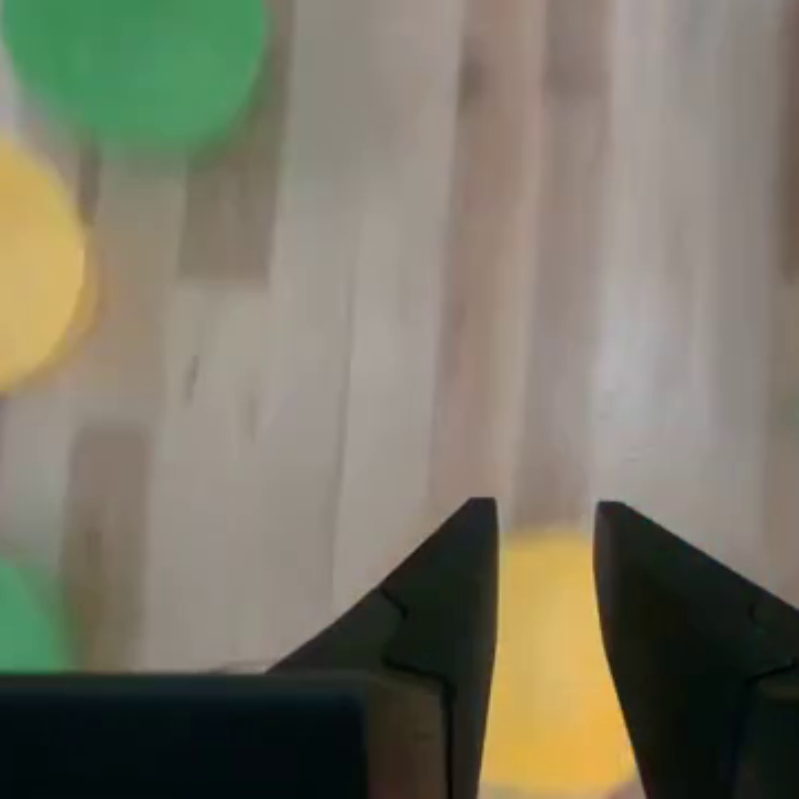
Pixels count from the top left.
> Which direction and how far sideways to align the fingertips with the green bowl near (143, 67)?
For the green bowl near (143, 67): 18.2 centimetres to the left.
> What advance is still needed to bring the fingertips level with the green bowl near (143, 67)?
Looks like 30.3 centimetres.
> Up or down from the gripper's aim in the wrist cam: how far to the green bowl near (143, 67)?
Estimate: 9.0 centimetres up.
